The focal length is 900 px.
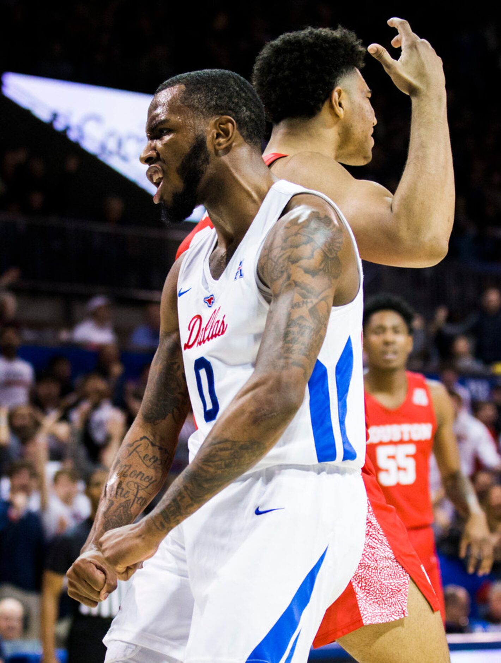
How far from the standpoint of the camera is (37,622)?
5781mm

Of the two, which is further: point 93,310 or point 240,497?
point 93,310

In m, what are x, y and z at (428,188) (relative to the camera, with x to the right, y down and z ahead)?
(0.45, -0.36, 2.28)

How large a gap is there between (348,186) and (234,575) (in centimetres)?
109

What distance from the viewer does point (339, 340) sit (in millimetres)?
2064

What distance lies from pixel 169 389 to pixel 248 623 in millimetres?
756

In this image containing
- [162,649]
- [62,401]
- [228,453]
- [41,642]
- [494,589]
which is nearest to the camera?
[228,453]

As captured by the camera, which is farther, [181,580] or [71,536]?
[71,536]

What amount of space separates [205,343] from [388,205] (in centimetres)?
63

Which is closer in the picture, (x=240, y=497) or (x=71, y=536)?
(x=240, y=497)

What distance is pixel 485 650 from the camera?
15.0 ft

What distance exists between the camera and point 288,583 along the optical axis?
75.7 inches

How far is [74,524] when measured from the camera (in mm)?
6258

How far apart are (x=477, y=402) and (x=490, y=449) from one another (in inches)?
32.2

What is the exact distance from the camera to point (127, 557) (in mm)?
1936

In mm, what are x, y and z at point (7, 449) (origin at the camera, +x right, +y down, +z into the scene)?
(-1840, 897, 6828)

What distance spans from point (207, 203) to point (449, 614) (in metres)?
5.04

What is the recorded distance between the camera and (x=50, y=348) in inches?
344

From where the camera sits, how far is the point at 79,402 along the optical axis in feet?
25.0

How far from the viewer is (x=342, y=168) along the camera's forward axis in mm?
2559

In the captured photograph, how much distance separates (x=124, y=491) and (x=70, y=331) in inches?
310

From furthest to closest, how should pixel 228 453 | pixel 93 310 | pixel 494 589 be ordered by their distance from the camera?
pixel 93 310 → pixel 494 589 → pixel 228 453

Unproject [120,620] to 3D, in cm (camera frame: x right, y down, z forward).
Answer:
(-32, 71, 223)
